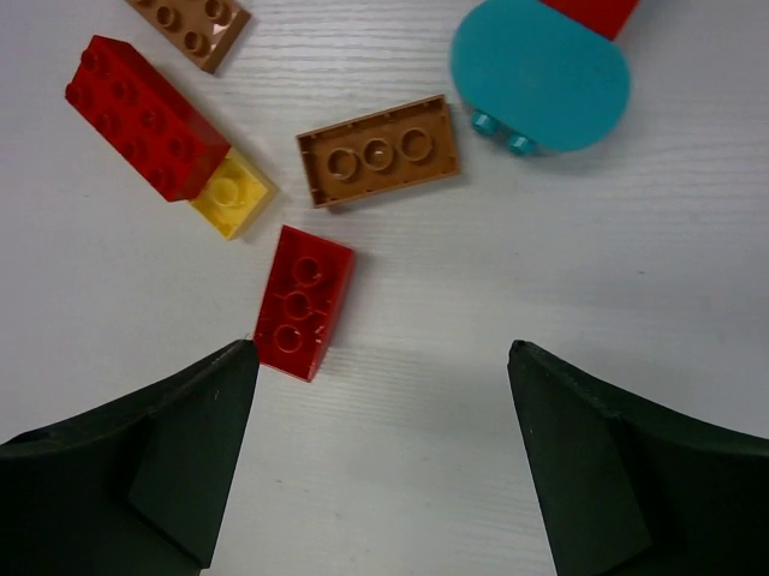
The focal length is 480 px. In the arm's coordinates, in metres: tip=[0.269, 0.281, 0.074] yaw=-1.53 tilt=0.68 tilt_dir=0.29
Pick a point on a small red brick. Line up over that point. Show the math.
Small red brick: at (303, 301)
Spot straight below the gripper: (412, 302)
Offset right in the image ≈ -0.045 m
Offset up in the image ≈ 0.003 m
Image right, in the arm's axes = (cos(yaw), sin(yaw)) = (cos(-1.53), sin(-1.53)) = (0.041, -0.999)
Image up, in the arm's axes = (-sin(yaw), cos(yaw)) = (0.999, 0.041)
Move = offset right * image right + offset up * image up = -0.045 * (0.041, -0.999) + 0.003 * (0.999, 0.041) = (0.001, 0.045) m
New position = tip + move = (0.269, 0.281) + (0.001, 0.045) = (0.270, 0.326) m
Distance to move = sqrt(0.001^2 + 0.045^2) = 0.045 m
Lined up before moving (within 0.02 m)? 0.045 >= 0.02, so no
